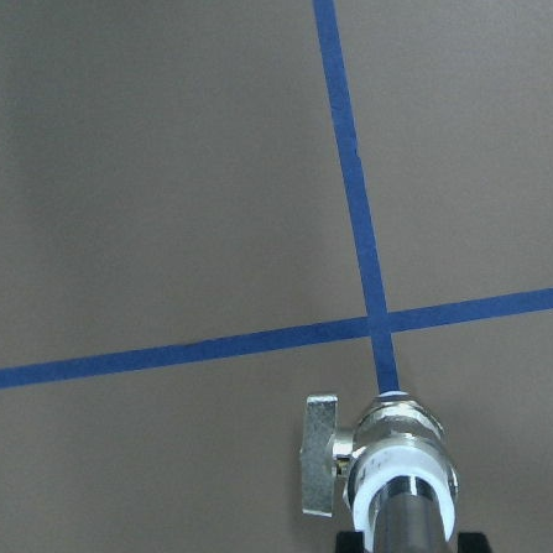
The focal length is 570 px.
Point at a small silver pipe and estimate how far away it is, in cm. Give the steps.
Pixel: (408, 527)
Endpoints: (374, 514), (439, 514)
Size in the image = 439 - 374 = 65 px
True size ~ 2.0 cm
Depth = focal length * true size / size in the image = 570 * 2.0 / 65 = 17.5 cm
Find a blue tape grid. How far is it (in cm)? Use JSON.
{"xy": [379, 323], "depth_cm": 27.8}
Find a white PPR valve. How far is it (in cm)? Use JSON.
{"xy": [392, 448], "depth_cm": 20.1}
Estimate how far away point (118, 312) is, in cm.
28.5
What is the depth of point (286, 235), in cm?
27.9
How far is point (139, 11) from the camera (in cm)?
28.0
